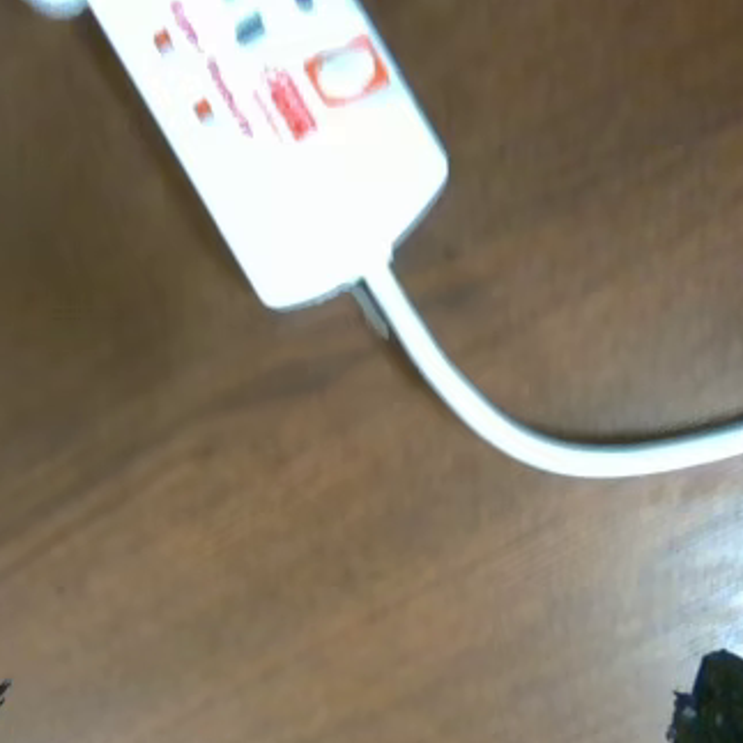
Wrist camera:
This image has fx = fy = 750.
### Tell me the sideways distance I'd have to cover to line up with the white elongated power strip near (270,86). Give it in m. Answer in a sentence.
The horizontal offset in the image from the tool tip to the white elongated power strip near (270,86) is 0.020 m to the left.

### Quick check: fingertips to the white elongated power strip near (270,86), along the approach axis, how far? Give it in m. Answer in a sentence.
The white elongated power strip near (270,86) lies ahead of the gripper tips, along the gripper axis, by 0.153 m.

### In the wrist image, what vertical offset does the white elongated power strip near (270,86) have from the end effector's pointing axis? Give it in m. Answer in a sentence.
In the tool frame, the up-or-down offset from the tool line to the white elongated power strip near (270,86) is 0.067 m up.

